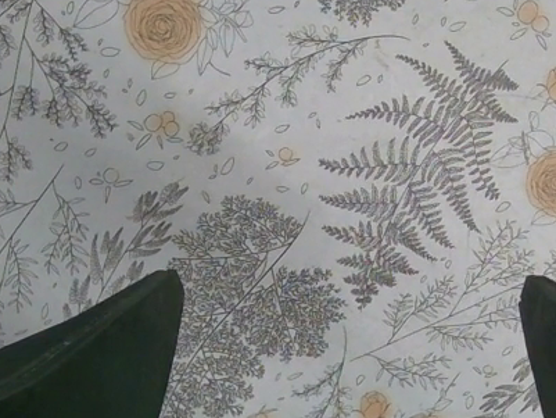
Question: How far is it from the surface at column 350, row 363 over to the surface at column 182, row 407, in mm? Roughly is fine. Just the number.
Answer: 102

Question: What's the camera's distance to the surface at column 504, row 321, in mm? Roughly is fine. Just the number.
Answer: 347

Question: Estimate the camera's range to the surface at column 350, row 363. I need it in mm. Roughly is fine. Just the number.
Answer: 353

